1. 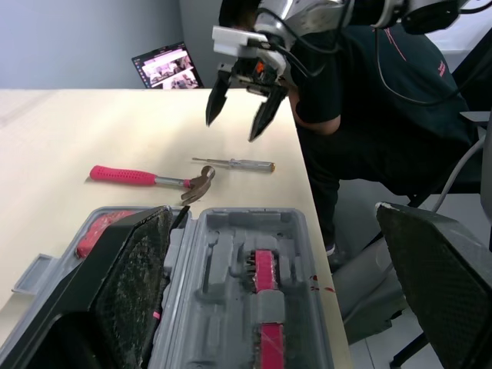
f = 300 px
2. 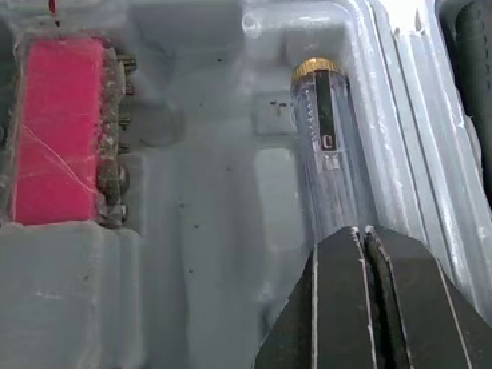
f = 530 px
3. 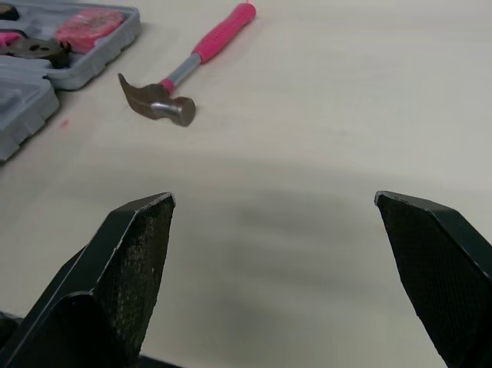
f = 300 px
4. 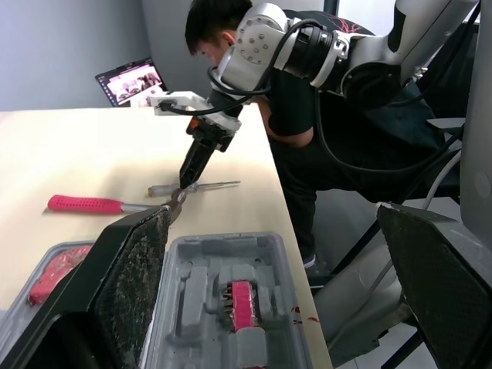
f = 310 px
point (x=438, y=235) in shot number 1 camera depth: 0.072 m.
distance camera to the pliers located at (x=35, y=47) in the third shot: 0.263 m.
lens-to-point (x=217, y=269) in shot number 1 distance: 0.279 m.
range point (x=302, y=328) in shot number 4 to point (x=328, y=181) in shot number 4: 0.682 m.
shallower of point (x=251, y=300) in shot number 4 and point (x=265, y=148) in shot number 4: Point (x=251, y=300) in shot number 4.
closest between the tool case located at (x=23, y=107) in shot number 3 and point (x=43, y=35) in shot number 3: The tool case located at (x=23, y=107) in shot number 3.
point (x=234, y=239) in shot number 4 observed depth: 0.315 m.
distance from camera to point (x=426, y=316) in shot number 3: 0.074 m.
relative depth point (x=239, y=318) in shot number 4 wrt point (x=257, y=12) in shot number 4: -0.068 m.
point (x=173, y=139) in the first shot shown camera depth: 0.519 m.
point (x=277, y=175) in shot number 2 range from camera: 0.115 m.
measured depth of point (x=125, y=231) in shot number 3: 0.065 m.
